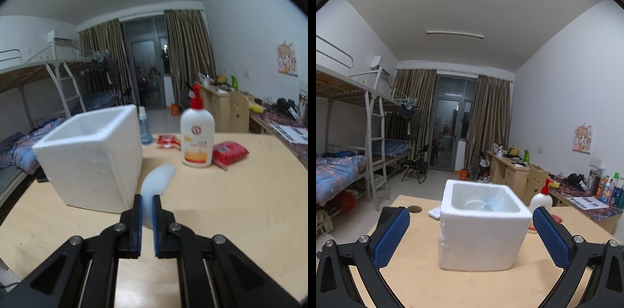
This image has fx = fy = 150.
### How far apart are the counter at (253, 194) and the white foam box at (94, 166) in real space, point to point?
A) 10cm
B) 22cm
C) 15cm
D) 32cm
D)

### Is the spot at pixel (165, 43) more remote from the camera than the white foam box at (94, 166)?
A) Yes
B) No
A)

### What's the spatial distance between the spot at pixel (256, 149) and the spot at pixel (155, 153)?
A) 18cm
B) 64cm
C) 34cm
C)

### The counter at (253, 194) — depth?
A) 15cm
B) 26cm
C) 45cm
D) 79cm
B)

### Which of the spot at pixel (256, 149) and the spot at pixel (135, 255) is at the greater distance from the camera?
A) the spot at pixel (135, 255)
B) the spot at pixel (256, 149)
B)

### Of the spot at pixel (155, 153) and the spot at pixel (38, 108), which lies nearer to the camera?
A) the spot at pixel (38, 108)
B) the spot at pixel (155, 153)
B)

